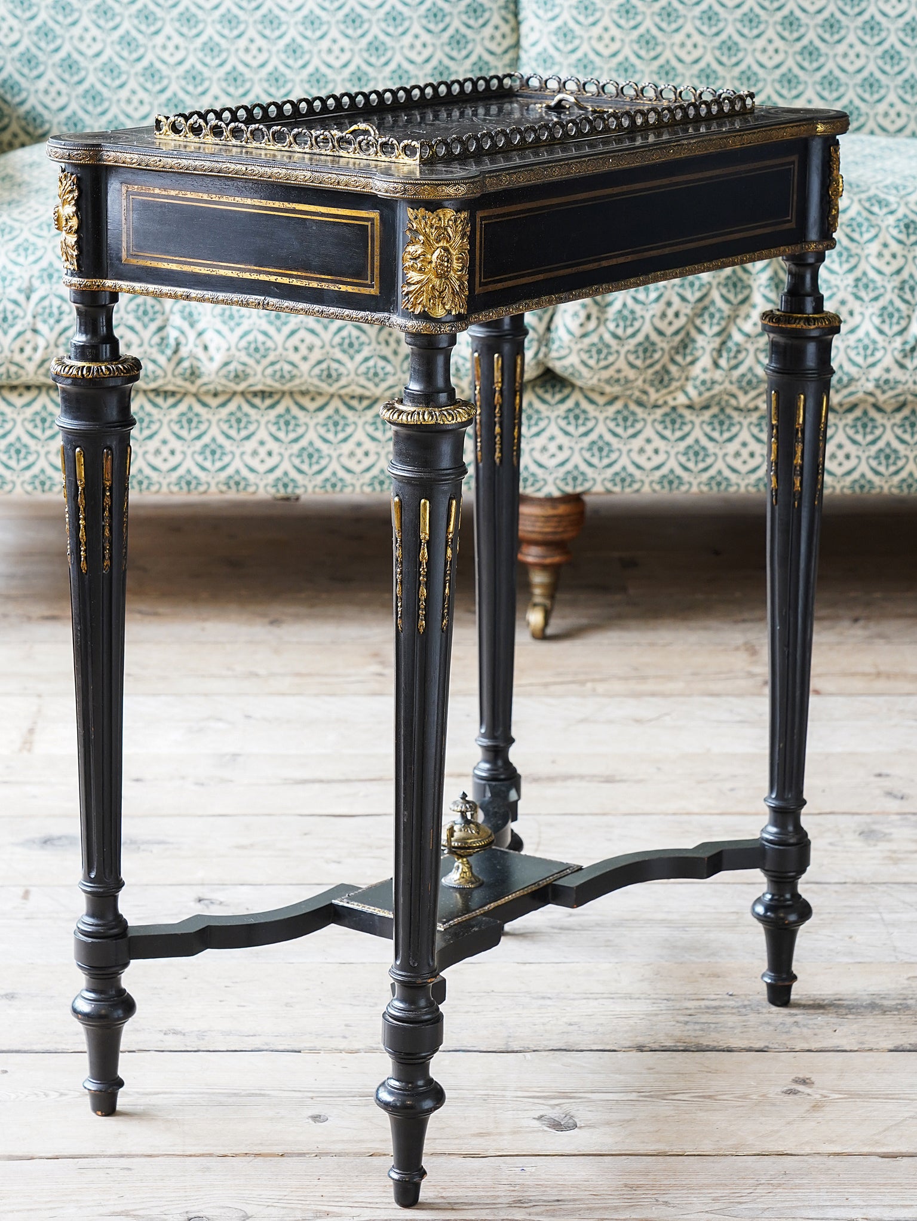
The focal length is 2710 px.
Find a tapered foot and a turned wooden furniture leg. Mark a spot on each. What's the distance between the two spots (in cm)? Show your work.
Tapered foot: at (410, 1113), depth ≈ 194.6 cm
Turned wooden furniture leg: at (419, 732), depth ≈ 187.6 cm
Difference across the image ≈ 27.6 cm
Depth difference = 194.6 - 187.6 = 7.0 cm
Straight-line distance = sqrt(difference across the image^2 + depth difference^2) = sqrt(27.6^2 + 7.0^2) = 28.5 cm
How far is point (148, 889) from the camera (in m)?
2.482
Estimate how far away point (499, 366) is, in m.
2.307
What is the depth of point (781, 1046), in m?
2.191
